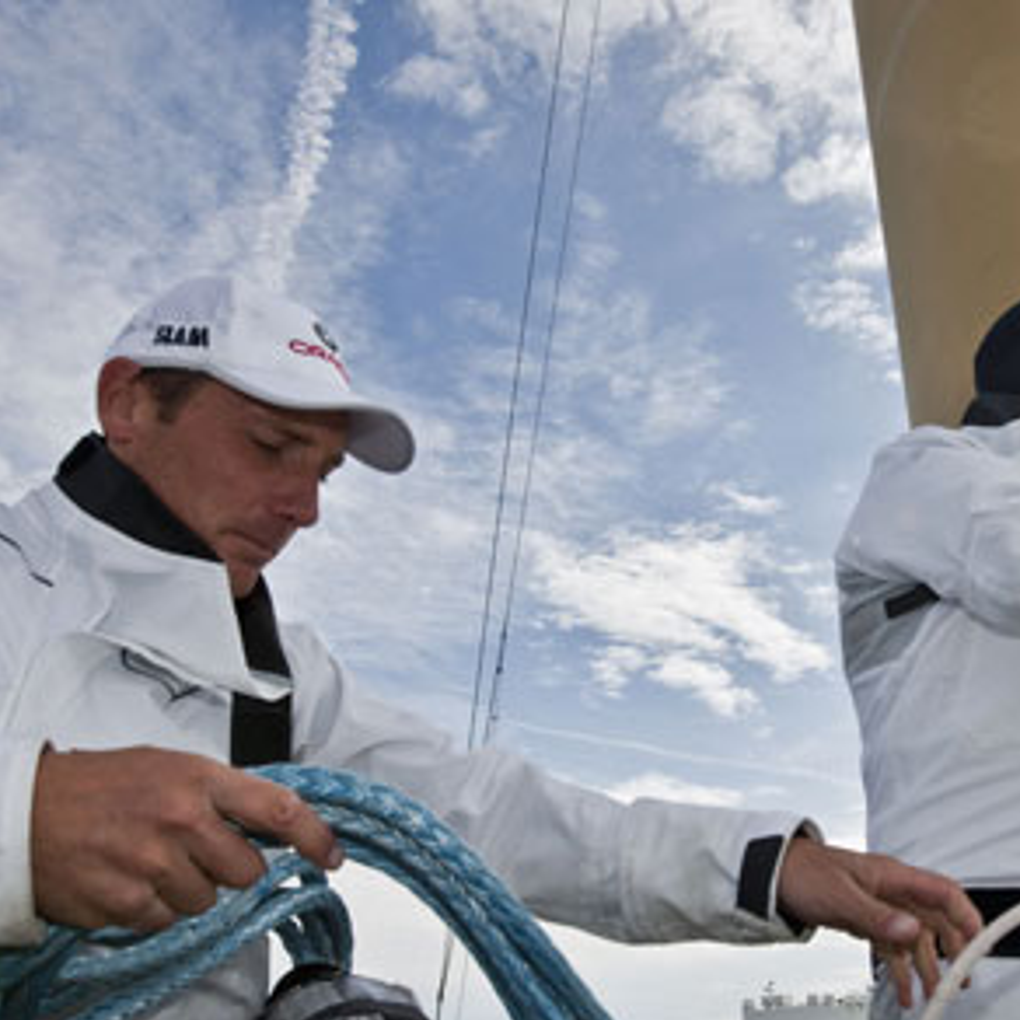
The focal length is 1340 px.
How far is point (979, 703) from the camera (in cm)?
161.0
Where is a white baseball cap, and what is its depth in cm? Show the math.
Location: (263, 358)
Opposite edges: (151, 302), (410, 434)
Apparent size = sqrt((410 - 151)^2 + (434 - 302)^2) = 291 px
Actual size: about 26.6 cm
Depth = focal length * actual size / apparent size = 1340 * 26.6 / 291 = 122.5 cm
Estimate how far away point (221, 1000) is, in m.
1.02
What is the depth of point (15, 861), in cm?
72.2
